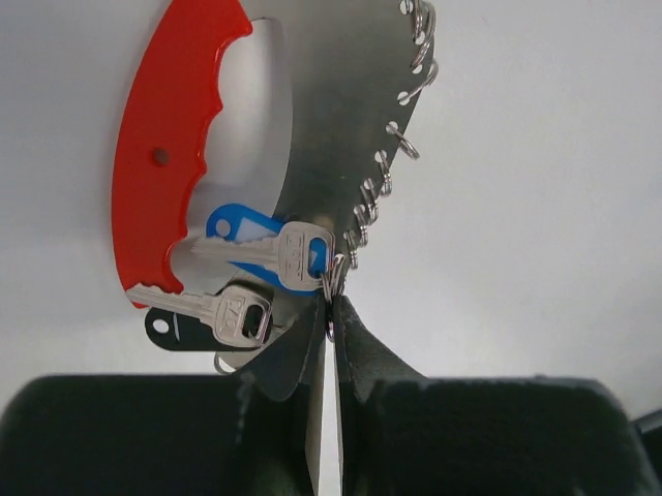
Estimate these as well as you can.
Operator: What distance along the pointing axis separates the jaws from the red handle at pixel column 173, row 103? Use a full sentence.
Robot: The gripper's remaining advance to be level with the red handle at pixel column 173, row 103 is 1.3in.
Operator: What distance along the pointing axis separates the jaws from the blue tag at pixel column 235, row 222? Use a full sentence.
Robot: The gripper's remaining advance to be level with the blue tag at pixel column 235, row 222 is 0.7in.
Operator: How much lateral travel brings the tool tip in line with the blue tag at pixel column 235, row 222? Use a full sentence.
Robot: The left/right displacement of the blue tag at pixel column 235, row 222 relative to the tool tip is 1.3in to the left.
Operator: Where's the red handle at pixel column 173, row 103 relative to the claw, left or right? Use a full sentence.
Robot: Horizontally, the red handle at pixel column 173, row 103 is offset from the gripper to the left.
